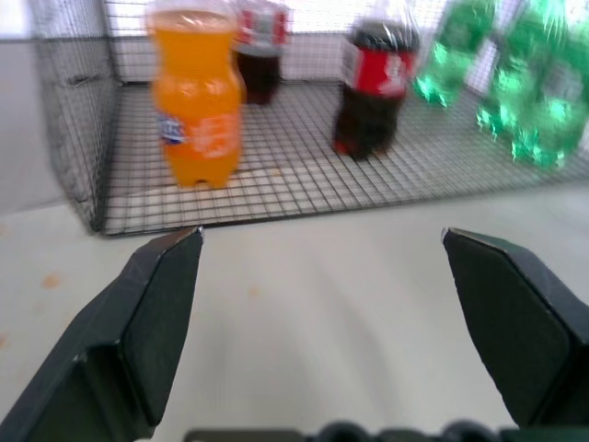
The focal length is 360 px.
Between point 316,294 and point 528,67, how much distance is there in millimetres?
315

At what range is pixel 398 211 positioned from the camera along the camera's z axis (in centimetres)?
29.4

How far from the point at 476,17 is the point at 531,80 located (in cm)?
9.7

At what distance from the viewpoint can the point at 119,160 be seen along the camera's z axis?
0.978 feet

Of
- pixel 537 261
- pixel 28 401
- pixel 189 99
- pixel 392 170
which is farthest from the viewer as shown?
pixel 392 170

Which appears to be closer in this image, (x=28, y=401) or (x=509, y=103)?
(x=28, y=401)

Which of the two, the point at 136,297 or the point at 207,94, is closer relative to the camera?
the point at 136,297

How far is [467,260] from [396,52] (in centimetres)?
23.1

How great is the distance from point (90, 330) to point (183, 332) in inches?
1.12

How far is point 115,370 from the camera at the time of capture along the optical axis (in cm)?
6.0

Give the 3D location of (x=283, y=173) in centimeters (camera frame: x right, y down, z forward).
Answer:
(-0.9, -4.2, 31.6)

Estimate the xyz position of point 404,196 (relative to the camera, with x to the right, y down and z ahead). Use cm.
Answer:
(9.3, -2.2, 30.8)

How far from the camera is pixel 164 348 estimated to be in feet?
0.241

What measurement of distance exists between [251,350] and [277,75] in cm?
29.8

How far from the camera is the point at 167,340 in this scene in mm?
75

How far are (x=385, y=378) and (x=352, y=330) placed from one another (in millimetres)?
31

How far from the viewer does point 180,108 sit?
234mm

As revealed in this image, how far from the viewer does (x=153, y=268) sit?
71mm

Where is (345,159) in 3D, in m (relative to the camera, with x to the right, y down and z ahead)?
(0.048, -0.059, 0.344)

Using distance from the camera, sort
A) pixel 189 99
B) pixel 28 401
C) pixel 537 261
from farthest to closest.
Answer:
1. pixel 189 99
2. pixel 537 261
3. pixel 28 401

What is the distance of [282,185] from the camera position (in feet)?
0.995

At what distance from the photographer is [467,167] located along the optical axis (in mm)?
357
